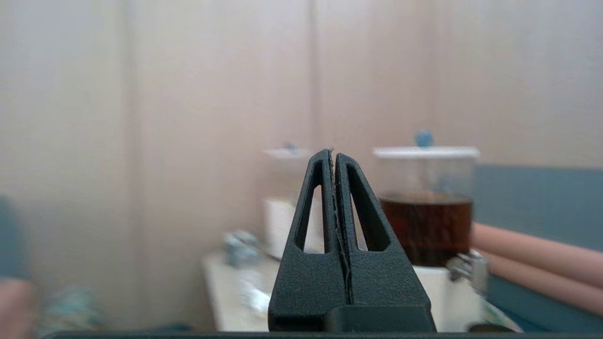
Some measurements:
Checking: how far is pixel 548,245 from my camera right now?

122.9 centimetres

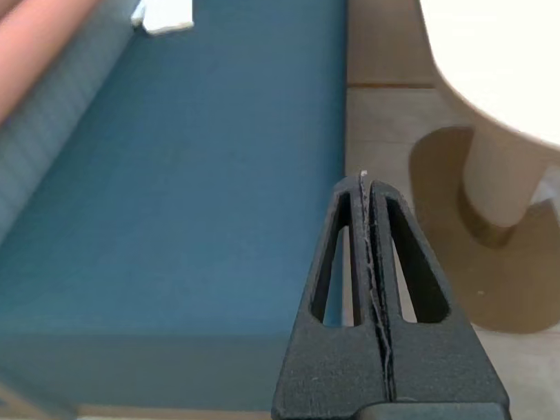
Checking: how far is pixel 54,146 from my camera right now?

85.8 centimetres

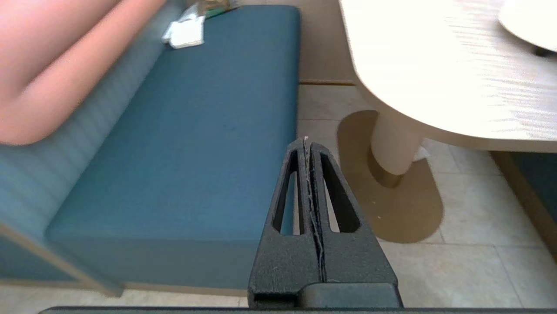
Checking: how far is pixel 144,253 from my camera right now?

64.9 centimetres

